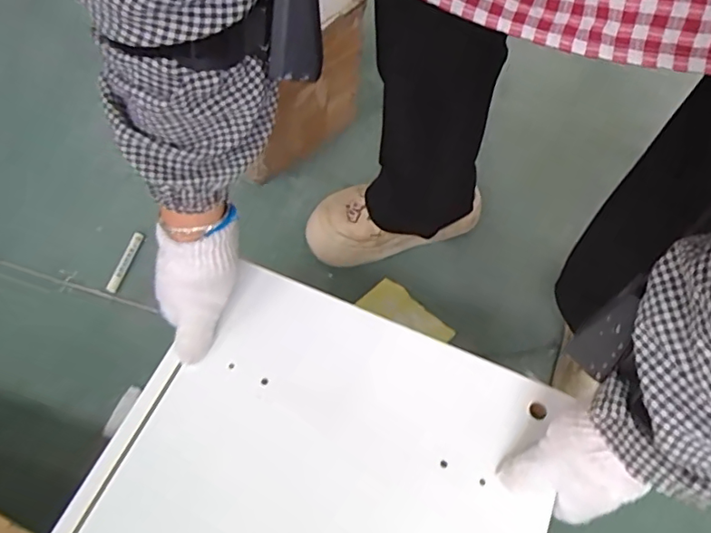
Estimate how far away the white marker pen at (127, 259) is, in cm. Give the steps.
Opposite edges: (141, 232), (109, 293)
True span across the view ~ 9.7 cm
Span in the image = sqrt((141 - 109)**2 + (293 - 232)**2) = 69 px
Focal length ~ 540 px
Distance from the camera = focal length * true span / span in the image = 540 * 9.7 / 69 = 75.9 cm
